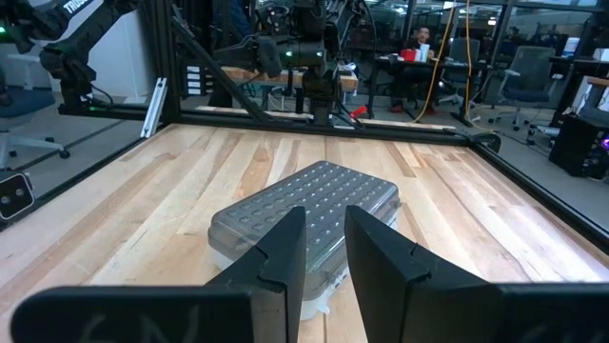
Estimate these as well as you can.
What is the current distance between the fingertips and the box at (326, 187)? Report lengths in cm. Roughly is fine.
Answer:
27 cm from the fingertips.
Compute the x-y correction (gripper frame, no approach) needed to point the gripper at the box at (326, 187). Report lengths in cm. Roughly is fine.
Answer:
It's 2 cm to the right and 9 cm down in the gripper's frame.
